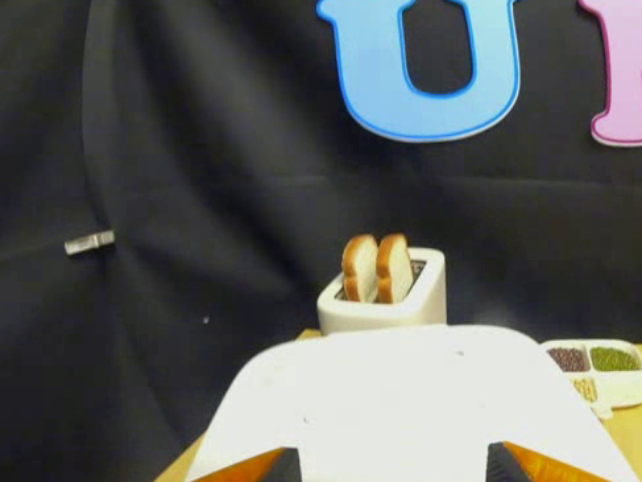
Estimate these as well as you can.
The depth of the surface at (x=170, y=68) is 27.8 inches.
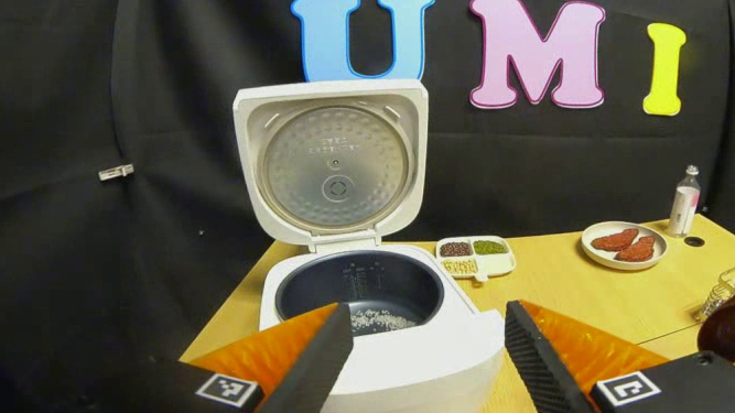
The depth of the surface at (x=276, y=185) is 17.8 inches.
